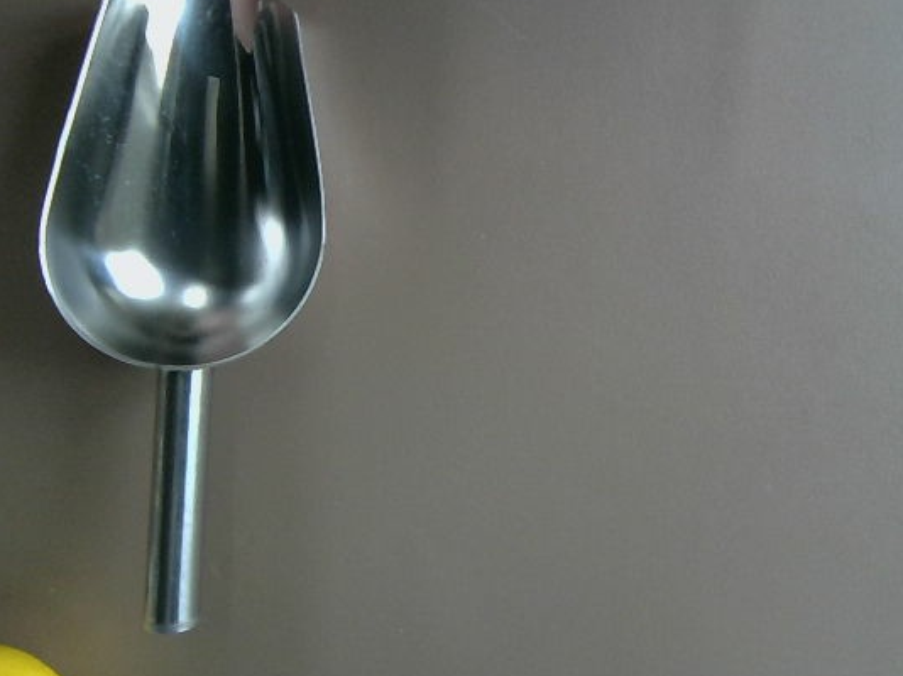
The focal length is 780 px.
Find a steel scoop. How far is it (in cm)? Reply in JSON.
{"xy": [183, 235], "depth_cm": 29.9}
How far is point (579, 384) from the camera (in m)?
0.34
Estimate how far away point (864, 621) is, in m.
0.37
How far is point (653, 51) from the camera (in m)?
0.33
